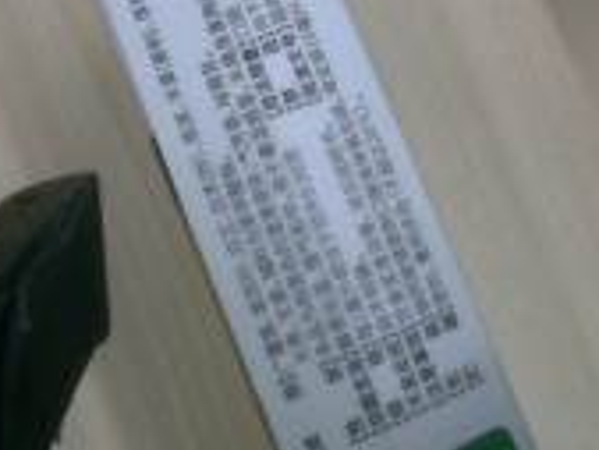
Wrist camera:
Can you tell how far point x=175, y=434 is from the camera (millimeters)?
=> Roughly 173 mm from the viewpoint.
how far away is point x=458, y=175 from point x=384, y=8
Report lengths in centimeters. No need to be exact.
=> Somewhere around 4 cm.
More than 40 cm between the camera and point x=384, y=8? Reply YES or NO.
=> NO
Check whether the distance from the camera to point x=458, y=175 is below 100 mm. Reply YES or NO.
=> NO
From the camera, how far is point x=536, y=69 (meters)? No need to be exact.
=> Roughly 0.19 m from the viewpoint.
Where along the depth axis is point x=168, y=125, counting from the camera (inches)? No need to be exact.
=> It's roughly 3 in from the lens.
